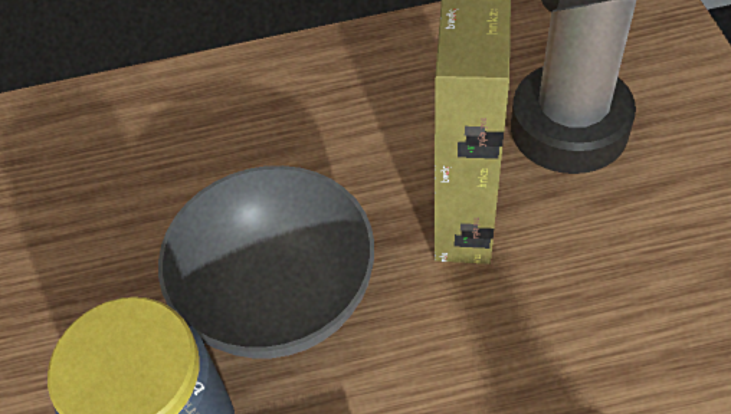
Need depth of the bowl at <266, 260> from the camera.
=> Its depth is about 62.4cm.
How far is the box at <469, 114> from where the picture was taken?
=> It's 48.8cm away.
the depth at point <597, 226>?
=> The depth is 62.8cm.
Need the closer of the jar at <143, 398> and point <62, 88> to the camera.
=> The nearer one is the jar at <143, 398>.
